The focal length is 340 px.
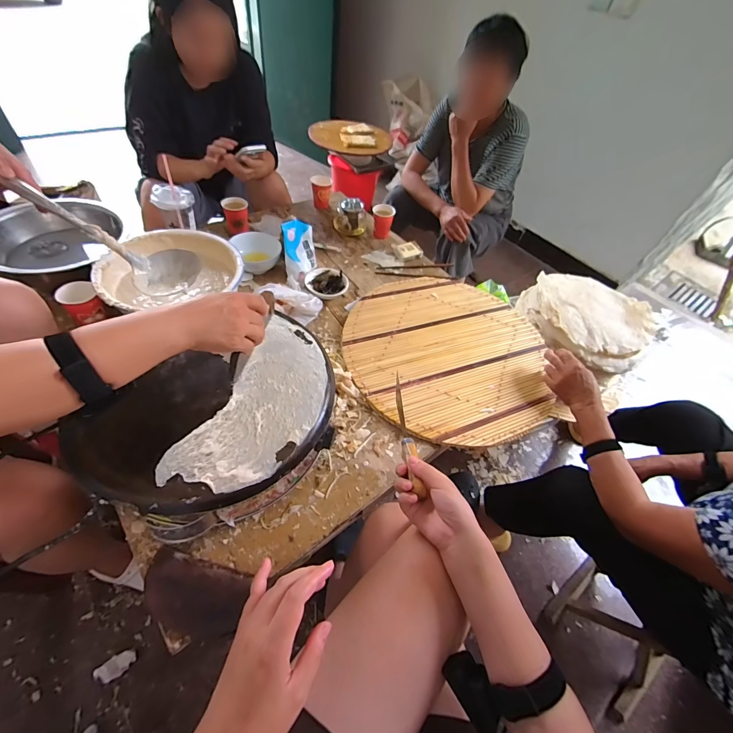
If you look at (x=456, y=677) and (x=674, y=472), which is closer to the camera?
(x=456, y=677)

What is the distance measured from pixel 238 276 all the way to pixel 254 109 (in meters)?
0.794

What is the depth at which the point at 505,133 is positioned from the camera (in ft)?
3.873

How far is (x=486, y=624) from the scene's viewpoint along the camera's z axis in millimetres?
351

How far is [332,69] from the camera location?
2.244 m

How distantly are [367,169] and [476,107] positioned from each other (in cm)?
106.0

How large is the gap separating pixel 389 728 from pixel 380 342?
647 mm

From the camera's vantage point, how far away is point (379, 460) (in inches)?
25.95

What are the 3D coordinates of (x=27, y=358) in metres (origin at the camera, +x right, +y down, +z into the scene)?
(-0.311, -0.008, 0.315)

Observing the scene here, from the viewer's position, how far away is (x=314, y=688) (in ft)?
1.107

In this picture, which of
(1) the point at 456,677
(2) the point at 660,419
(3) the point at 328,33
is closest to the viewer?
(1) the point at 456,677

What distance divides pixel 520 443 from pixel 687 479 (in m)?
0.524

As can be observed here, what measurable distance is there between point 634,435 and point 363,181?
1.946 metres

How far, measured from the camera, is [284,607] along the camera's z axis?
0.899 ft

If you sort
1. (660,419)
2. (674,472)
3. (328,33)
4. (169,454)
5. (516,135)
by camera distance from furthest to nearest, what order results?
(328,33)
(516,135)
(660,419)
(674,472)
(169,454)

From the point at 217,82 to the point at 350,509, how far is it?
136.7 centimetres

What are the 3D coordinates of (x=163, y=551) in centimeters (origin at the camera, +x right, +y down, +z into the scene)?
(-30.9, 28.2, 52.4)

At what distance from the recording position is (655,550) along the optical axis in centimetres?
57.5

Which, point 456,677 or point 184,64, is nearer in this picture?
point 456,677

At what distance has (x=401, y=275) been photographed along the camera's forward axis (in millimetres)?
1037

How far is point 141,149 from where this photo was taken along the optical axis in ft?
3.728

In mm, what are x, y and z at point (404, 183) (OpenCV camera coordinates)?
(154, -733, 1378)

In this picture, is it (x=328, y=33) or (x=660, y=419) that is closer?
(x=660, y=419)
